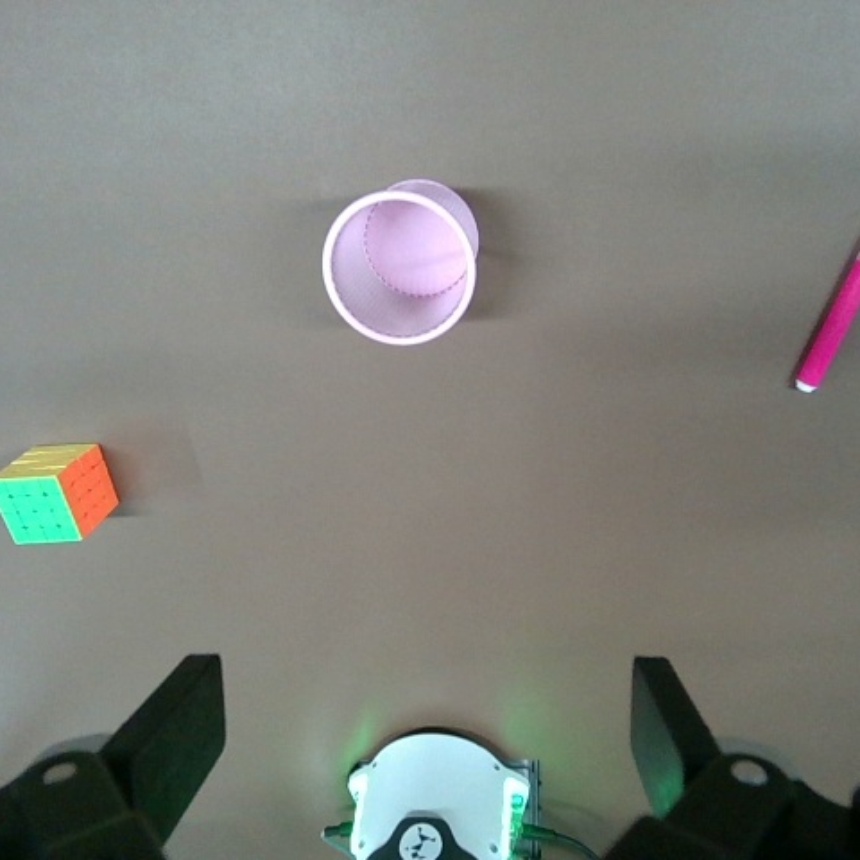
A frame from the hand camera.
The separation between the fingertips and the pink cup seen at (400, 267) measures 38.2 centimeters.
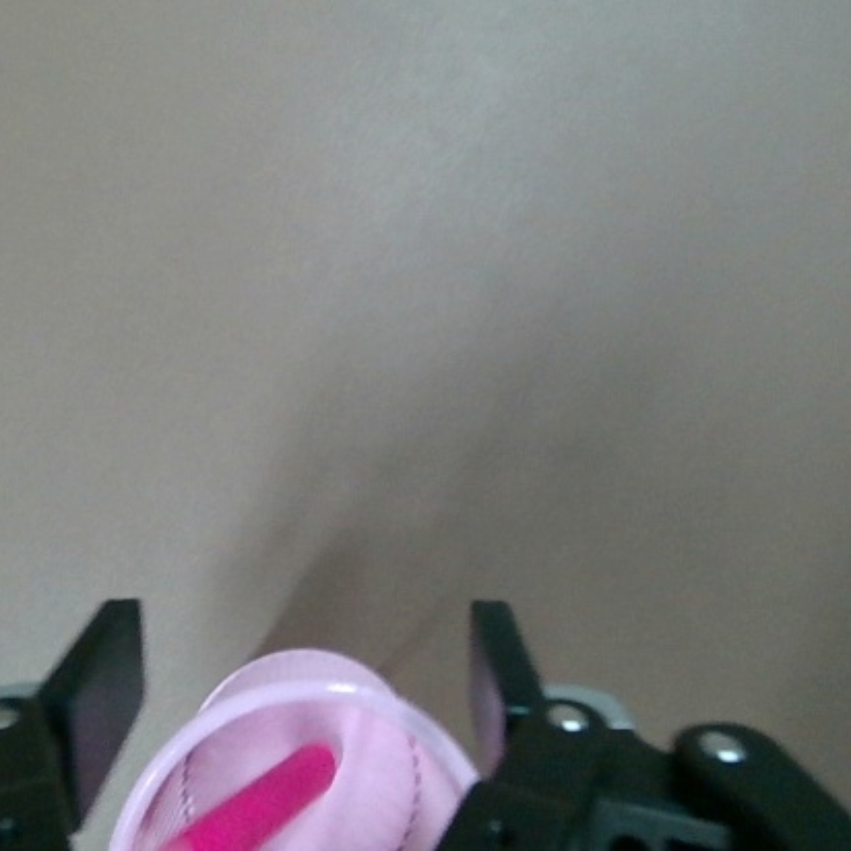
The separation between the fingertips and the marker seen at (255, 800) measures 6.3 centimeters.
